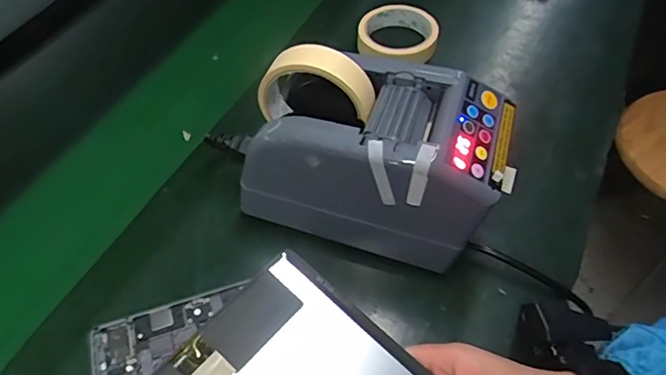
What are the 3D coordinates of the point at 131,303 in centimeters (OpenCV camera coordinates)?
(-17.6, 10.2, 44.2)

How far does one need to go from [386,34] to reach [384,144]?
1.132 ft

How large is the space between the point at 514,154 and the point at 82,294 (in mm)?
432

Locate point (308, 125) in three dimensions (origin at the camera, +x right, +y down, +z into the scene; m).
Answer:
(-0.018, -0.046, 0.376)

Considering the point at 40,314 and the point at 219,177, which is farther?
the point at 40,314

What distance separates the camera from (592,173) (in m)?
0.507

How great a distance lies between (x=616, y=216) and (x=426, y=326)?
98.2cm

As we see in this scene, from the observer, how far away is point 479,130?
375mm

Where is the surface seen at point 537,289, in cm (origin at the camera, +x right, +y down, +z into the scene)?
(18.0, 8.9, 44.2)

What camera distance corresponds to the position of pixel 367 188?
0.385 m

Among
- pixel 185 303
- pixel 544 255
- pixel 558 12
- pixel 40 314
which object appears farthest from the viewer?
pixel 558 12

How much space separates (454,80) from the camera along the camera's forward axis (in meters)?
0.394

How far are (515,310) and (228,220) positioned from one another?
0.878 feet

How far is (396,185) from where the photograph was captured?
366mm

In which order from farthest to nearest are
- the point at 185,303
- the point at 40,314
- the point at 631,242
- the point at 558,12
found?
1. the point at 631,242
2. the point at 558,12
3. the point at 40,314
4. the point at 185,303

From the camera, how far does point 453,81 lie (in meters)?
0.394

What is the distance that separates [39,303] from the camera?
0.587m

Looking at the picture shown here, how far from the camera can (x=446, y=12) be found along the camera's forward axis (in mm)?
817

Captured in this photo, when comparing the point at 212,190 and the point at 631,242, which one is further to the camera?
the point at 631,242

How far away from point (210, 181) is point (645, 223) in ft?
3.689

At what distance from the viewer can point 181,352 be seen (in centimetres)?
33.9

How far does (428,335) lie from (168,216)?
26.6 cm

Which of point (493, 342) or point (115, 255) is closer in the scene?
point (493, 342)
